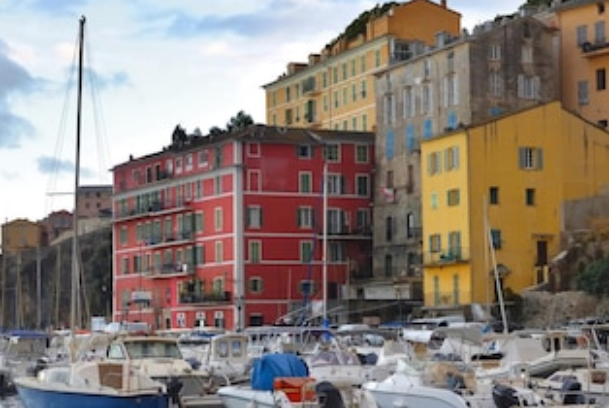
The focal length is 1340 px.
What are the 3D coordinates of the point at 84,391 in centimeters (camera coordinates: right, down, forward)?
(-631, 537, 3784)

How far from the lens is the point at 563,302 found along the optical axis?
75.5m

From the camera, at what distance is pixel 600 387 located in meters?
33.8

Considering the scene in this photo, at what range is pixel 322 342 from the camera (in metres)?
63.8

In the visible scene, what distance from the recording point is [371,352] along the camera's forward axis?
186 feet

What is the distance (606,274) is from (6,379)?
33507 mm

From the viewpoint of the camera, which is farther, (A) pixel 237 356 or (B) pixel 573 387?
(A) pixel 237 356

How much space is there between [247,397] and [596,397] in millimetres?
9135

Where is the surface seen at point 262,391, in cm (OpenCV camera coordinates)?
(-111, 499, 3549)

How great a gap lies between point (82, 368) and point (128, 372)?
1511 millimetres

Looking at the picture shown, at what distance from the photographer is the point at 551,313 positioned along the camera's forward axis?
75.6 m

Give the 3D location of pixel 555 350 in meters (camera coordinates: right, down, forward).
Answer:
(8.81, 5.16, 47.58)

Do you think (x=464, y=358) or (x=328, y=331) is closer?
(x=464, y=358)

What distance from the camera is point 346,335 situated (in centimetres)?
6890

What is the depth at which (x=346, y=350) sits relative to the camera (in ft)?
169

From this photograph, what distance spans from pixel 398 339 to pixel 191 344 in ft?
36.3

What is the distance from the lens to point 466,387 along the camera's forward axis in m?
39.3

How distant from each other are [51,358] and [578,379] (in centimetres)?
2764

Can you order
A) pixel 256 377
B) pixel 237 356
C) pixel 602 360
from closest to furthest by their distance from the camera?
pixel 256 377
pixel 602 360
pixel 237 356

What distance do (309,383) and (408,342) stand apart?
1901 centimetres

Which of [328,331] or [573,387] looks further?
[328,331]

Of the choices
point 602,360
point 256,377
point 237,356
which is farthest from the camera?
point 237,356

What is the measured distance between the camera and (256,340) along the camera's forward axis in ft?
239
